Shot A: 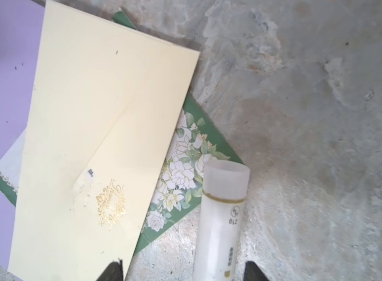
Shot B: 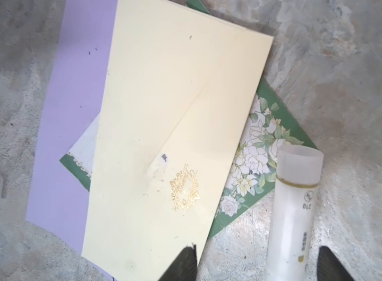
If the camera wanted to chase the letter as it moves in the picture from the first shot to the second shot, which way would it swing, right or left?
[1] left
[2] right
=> 2
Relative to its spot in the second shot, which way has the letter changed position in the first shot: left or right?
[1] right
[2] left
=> 2
